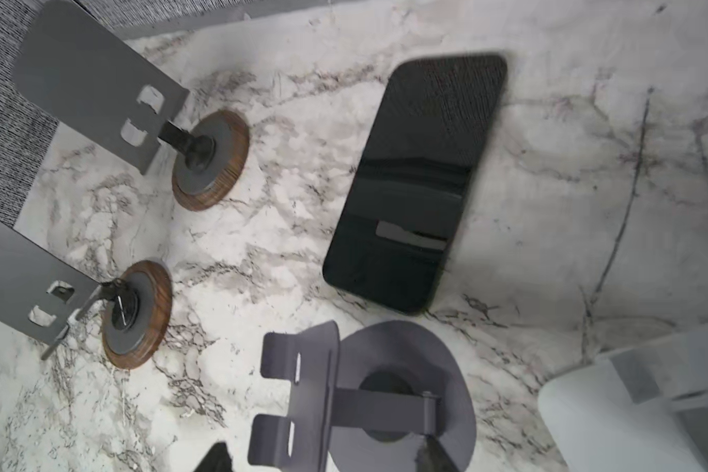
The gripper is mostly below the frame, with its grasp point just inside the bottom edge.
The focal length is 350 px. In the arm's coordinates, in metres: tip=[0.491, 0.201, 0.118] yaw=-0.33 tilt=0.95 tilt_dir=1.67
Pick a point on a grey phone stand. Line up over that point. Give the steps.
Grey phone stand: pixel (409, 397)
Where the gripper would land: (332, 455)
Error right in the image ≈ 0.010 m
Error up in the image ≈ 0.017 m
Image right, in the arm's axes = (cos(yaw), sin(yaw)) = (cos(-0.33), sin(-0.33)) = (0.946, -0.324)
Image up, in the arm's axes = (-sin(yaw), cos(yaw)) = (0.324, 0.946)
Move = error right × image right + error up × image up = 0.010 × (0.946, -0.324) + 0.017 × (0.324, 0.946) = (0.015, 0.013) m
New position = tip + move = (0.491, 0.201) + (0.015, 0.013) = (0.506, 0.214) m
Length of the move = √(0.015² + 0.013²) = 0.01985 m
Lined up before the move (within 0.02 m)? 0.01985 < 0.02, so yes
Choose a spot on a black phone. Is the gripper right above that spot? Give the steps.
Black phone: pixel (402, 214)
Where the gripper would land: (332, 455)
Error right in the image ≈ 0.012 m
Error up in the image ≈ 0.112 m
Image right, in the arm's axes = (cos(yaw), sin(yaw)) = (cos(-0.33), sin(-0.33)) = (0.946, -0.324)
Image up, in the arm's axes = (-sin(yaw), cos(yaw)) = (0.324, 0.946)
Move = error right × image right + error up × image up = 0.012 × (0.946, -0.324) + 0.112 × (0.324, 0.946) = (0.048, 0.102) m
New position = tip + move = (0.491, 0.201) + (0.048, 0.102) = (0.539, 0.303) m
Length of the move = √(0.048² + 0.102²) = 0.113 m
Lined up (within 0.02 m)? 0.113 ≥ 0.02, so no
